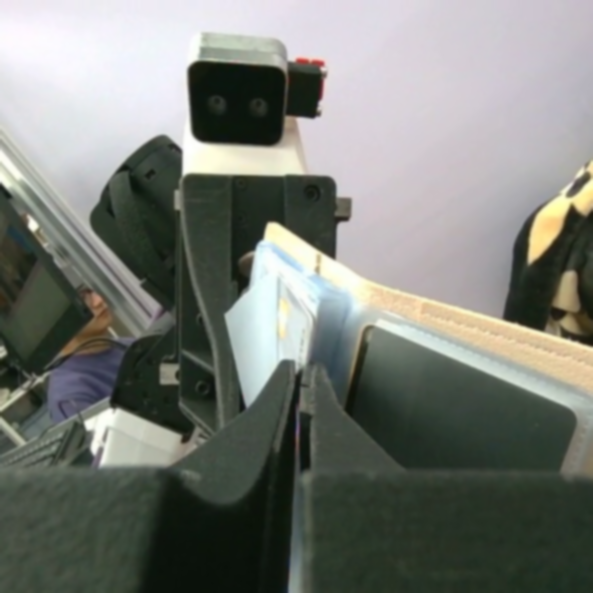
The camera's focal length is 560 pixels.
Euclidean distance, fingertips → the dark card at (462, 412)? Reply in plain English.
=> 4.7 cm.
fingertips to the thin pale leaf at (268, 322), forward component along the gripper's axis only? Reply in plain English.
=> Looks like 2.4 cm.
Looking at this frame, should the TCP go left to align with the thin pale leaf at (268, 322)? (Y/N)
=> Y
